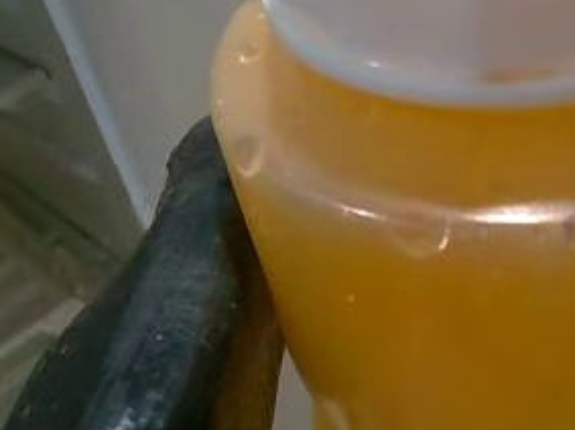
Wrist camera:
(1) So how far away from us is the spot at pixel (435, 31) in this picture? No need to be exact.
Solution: 2 inches
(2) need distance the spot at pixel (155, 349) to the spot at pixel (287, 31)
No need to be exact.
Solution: 1 inch
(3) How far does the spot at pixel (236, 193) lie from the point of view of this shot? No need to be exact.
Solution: 3 inches
